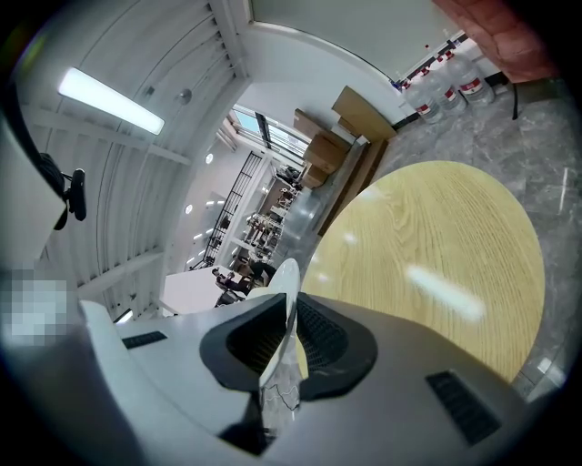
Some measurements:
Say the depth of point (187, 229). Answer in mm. 4573 mm
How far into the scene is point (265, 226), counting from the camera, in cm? 446.1 cm
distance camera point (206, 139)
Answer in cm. 189.2 cm
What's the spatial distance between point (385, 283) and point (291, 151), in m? 5.159 m
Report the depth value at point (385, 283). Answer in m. 0.214 m
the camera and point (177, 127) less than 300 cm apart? Yes
